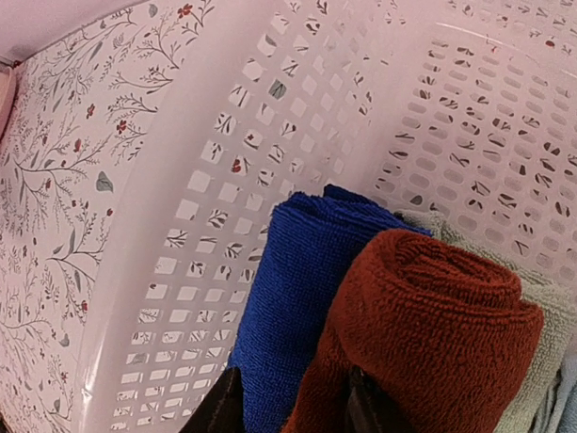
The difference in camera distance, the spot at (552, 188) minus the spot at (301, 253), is 1.0 inches.
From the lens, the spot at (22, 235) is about 13.1 inches away.
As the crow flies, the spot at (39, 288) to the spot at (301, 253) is 14.5 inches.
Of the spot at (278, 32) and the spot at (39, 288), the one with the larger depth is the spot at (39, 288).
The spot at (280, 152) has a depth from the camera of 4.9 inches.
